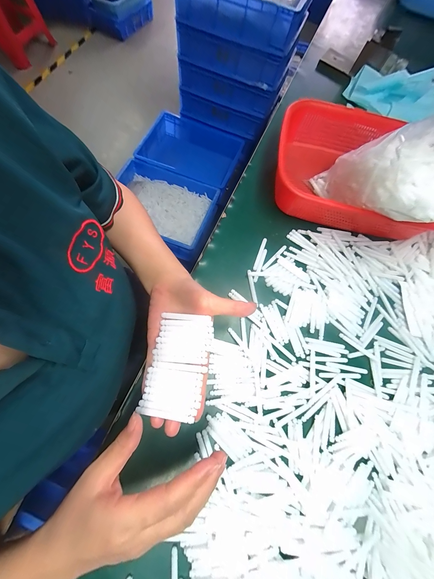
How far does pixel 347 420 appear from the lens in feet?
1.025

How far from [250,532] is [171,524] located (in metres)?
0.137

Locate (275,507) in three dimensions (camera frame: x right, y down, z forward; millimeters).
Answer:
(66, 248, 277)

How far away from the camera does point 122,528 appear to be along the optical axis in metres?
0.168

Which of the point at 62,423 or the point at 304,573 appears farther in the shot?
the point at 304,573

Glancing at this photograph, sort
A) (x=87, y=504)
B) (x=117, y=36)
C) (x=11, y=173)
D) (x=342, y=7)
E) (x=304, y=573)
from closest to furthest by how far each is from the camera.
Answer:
(x=11, y=173), (x=87, y=504), (x=304, y=573), (x=342, y=7), (x=117, y=36)

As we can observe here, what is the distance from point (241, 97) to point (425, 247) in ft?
2.860

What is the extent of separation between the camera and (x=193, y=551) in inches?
10.13

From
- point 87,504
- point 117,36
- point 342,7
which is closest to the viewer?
point 87,504

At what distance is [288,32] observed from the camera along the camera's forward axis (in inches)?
27.72

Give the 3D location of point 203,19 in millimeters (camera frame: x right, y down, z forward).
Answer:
(-46, -873, 720)

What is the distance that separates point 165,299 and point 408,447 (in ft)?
1.169

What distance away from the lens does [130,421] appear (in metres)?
0.203

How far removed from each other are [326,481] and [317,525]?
1.68 inches

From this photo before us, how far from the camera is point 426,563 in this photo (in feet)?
0.894

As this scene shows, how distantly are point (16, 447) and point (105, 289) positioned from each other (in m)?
0.132

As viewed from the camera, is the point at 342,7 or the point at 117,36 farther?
the point at 117,36

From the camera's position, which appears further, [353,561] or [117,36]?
[117,36]

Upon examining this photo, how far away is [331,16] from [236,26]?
0.942ft

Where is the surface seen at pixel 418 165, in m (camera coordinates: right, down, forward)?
(0.236, -0.147, 0.280)

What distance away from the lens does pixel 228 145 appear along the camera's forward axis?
41.83 inches

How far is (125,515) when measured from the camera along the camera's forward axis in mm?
171

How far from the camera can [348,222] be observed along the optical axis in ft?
1.225
